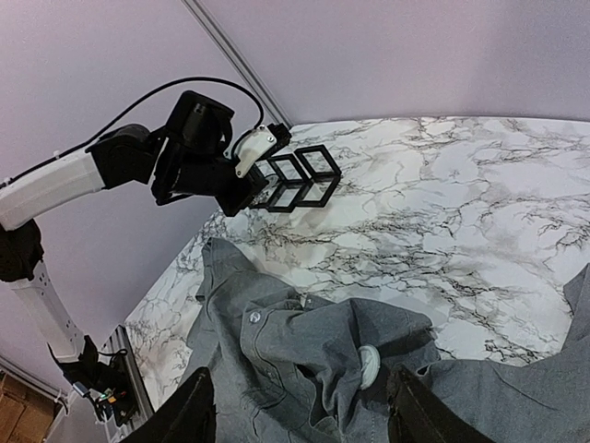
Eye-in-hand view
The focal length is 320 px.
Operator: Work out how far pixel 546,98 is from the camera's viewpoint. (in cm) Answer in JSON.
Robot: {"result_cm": 34.0}
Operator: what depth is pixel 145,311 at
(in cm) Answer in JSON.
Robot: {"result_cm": 65.0}
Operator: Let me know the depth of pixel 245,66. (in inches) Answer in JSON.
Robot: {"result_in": 30.7}
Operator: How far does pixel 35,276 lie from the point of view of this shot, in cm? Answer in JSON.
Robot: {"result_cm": 35.8}
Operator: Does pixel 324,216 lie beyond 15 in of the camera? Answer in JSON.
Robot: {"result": true}
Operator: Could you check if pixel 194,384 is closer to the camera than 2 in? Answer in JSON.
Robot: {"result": false}
